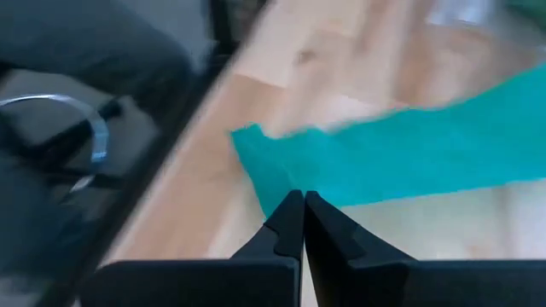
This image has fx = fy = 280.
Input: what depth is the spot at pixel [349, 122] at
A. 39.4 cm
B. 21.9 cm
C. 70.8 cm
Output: B.
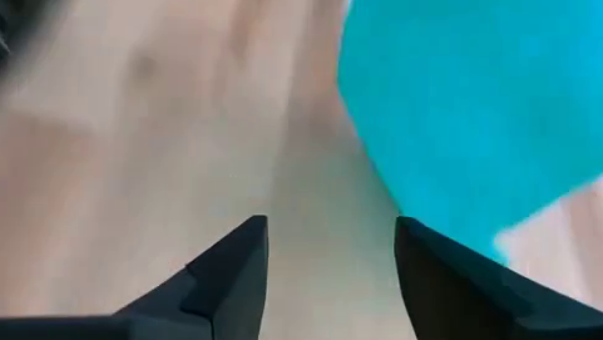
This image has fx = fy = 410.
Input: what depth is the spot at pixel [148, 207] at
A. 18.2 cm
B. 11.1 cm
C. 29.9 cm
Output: A.
